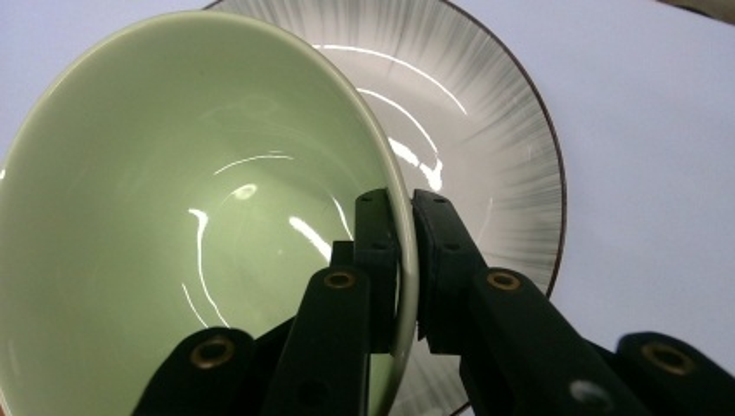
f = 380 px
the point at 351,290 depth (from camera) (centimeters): 7
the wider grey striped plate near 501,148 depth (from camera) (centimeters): 15
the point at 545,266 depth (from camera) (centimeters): 13
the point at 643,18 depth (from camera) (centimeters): 17
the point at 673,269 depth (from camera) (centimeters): 15
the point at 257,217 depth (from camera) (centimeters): 14
